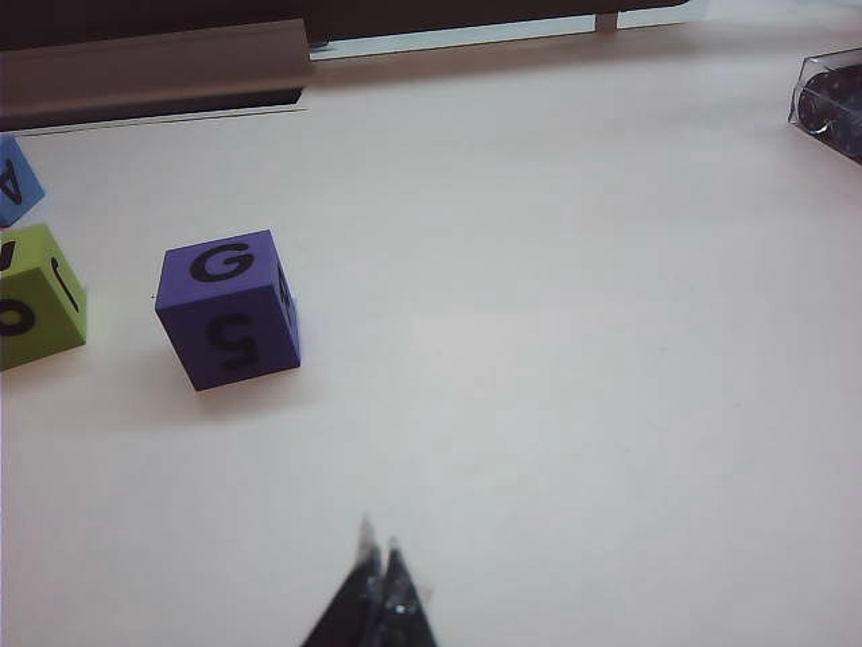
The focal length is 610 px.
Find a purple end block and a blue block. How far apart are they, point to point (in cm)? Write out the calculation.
Purple end block: at (225, 309), depth ≈ 27.1 cm
Blue block: at (22, 189), depth ≈ 46.5 cm
Gap in the image plane ≈ 24.1 cm
Depth gap = 46.5 - 27.1 = 19.4 cm
Total distance = sqrt(gap in the image plane^2 + depth gap^2) = sqrt(24.1^2 + 19.4^2) = 30.9 cm
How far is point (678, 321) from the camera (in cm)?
29.8
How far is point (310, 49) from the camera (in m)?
0.720
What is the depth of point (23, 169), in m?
0.467
